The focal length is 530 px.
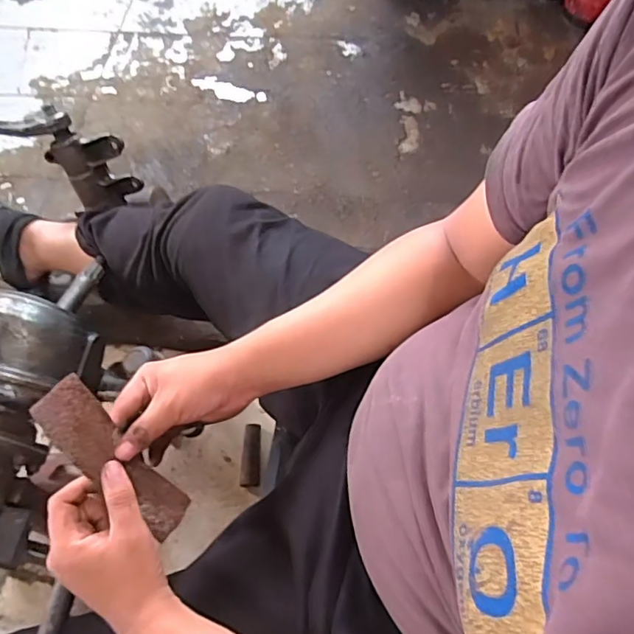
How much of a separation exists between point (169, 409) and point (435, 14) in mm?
1204

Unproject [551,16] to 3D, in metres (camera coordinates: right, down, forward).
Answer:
(0.526, -0.673, 1.186)

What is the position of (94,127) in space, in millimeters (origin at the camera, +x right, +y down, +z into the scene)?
(-512, -436, 1219)

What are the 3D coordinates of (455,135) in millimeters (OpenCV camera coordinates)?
(295, -385, 1121)

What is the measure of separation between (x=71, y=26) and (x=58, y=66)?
15.1 cm

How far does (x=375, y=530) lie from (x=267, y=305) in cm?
29.2

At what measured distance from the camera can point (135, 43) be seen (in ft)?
4.35

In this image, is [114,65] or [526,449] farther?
[114,65]

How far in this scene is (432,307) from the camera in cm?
48.7

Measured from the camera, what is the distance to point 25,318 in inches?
23.37

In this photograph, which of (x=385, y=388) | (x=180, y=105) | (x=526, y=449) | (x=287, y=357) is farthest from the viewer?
(x=180, y=105)

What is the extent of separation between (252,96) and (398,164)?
0.39m

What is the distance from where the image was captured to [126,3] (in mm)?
1406

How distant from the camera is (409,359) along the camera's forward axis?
43.6cm

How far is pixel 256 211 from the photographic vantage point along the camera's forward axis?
2.245 feet

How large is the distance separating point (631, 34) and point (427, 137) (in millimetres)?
900

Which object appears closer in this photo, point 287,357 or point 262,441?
point 287,357

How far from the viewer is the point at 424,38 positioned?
48.84 inches

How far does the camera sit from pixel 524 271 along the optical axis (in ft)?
1.05

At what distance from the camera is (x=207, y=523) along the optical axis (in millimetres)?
838

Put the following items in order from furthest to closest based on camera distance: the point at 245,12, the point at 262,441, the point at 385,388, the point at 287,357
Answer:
the point at 245,12 > the point at 262,441 > the point at 287,357 > the point at 385,388

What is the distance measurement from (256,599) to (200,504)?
413 millimetres

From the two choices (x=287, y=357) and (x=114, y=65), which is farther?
(x=114, y=65)
